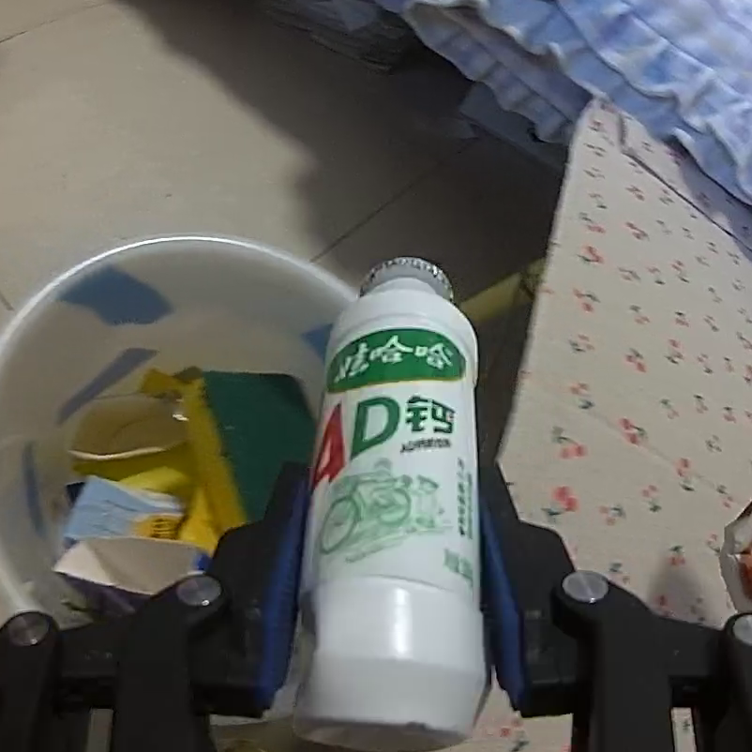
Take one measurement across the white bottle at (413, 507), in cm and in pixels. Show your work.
Real size: about 2.9 cm
Endpoints: (310, 496), (478, 514)
Size in pixels = sqrt((478 - 310)^2 + (514 - 496)^2) = 169 px
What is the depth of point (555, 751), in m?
0.17
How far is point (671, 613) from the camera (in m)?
0.22
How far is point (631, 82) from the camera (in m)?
0.42
